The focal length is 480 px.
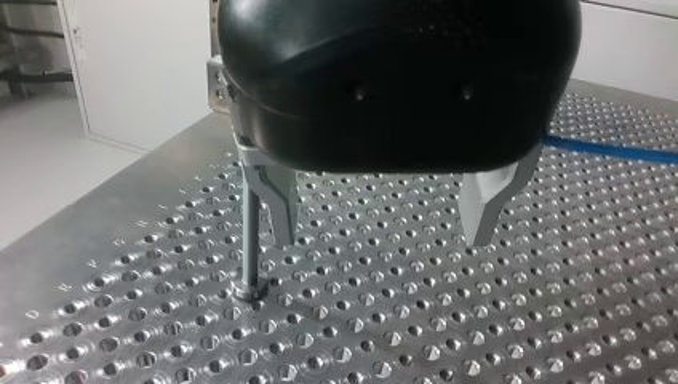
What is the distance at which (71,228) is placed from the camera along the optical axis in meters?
0.286

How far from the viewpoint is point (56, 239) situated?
0.277 metres

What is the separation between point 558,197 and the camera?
0.384 m

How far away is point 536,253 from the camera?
0.325m

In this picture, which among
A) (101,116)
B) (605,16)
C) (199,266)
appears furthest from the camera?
(101,116)

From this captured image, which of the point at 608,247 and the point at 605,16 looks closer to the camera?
the point at 608,247

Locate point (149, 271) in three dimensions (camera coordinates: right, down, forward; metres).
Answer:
(-0.105, 0.037, 0.266)

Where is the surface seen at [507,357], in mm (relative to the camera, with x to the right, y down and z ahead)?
(83, 78, 247)

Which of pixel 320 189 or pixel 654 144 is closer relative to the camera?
pixel 320 189

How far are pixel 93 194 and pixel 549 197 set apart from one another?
1.080 ft

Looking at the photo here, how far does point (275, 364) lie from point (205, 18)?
1.281m

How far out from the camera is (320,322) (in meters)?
0.251

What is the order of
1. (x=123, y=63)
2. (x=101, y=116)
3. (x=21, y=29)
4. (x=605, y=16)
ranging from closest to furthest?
1. (x=605, y=16)
2. (x=123, y=63)
3. (x=101, y=116)
4. (x=21, y=29)

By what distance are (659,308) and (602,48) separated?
85.3 cm

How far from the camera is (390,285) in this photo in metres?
0.280

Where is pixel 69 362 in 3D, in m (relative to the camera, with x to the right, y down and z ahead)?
(-0.120, 0.070, 0.215)

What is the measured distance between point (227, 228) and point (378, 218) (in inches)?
3.93

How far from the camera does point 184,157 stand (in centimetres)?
36.6

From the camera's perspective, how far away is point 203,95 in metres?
1.449

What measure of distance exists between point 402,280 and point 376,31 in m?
0.225

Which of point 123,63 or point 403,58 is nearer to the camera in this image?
point 403,58

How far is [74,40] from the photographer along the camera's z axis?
1.506m

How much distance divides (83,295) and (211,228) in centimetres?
8.0
